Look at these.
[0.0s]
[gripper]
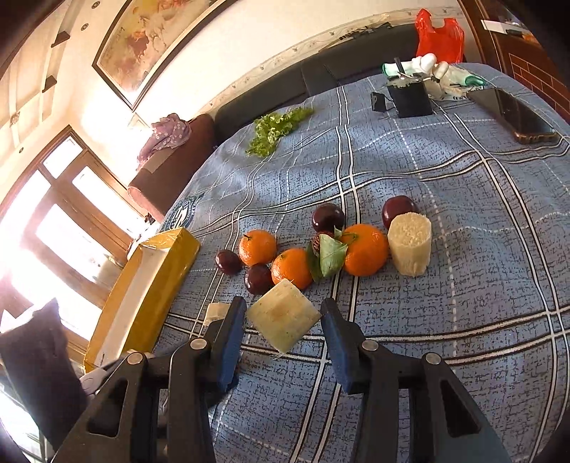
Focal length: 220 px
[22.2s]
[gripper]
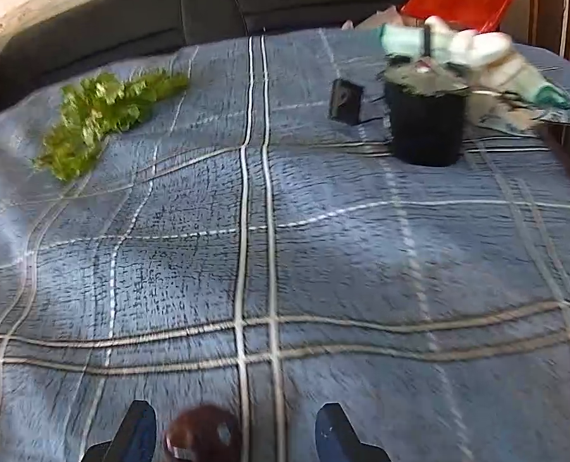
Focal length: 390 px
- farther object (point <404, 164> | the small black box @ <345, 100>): the small black box @ <345, 100>
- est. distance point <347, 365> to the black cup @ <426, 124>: 15.8 centimetres
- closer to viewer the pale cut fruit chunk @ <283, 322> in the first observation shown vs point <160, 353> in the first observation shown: the pale cut fruit chunk @ <283, 322> in the first observation shown
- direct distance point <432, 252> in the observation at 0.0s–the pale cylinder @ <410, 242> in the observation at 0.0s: 3.6 centimetres
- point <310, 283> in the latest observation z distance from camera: 18.2 centimetres
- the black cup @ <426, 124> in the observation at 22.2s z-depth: 22.5 centimetres
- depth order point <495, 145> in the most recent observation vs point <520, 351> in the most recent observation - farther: point <495, 145> in the most recent observation
